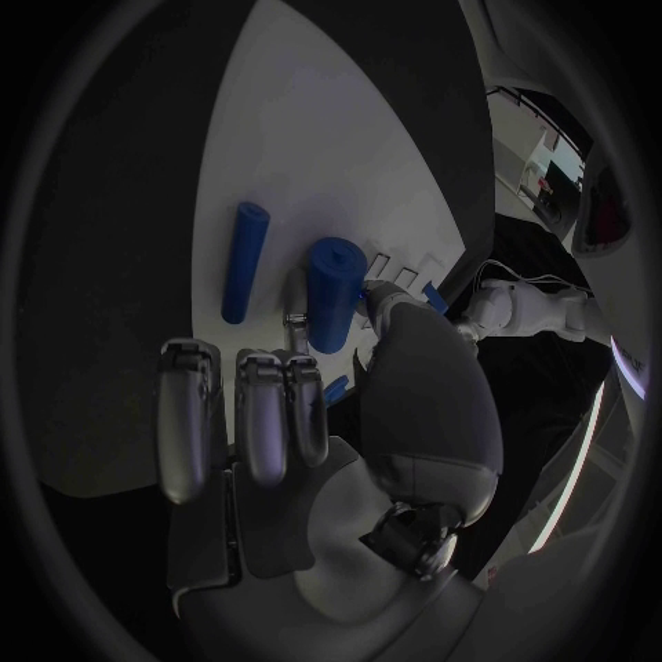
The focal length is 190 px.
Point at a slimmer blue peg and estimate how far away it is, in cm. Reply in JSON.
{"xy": [244, 262], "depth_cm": 7.1}
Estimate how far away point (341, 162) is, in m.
0.077
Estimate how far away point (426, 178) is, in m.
0.110
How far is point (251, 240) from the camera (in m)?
0.067
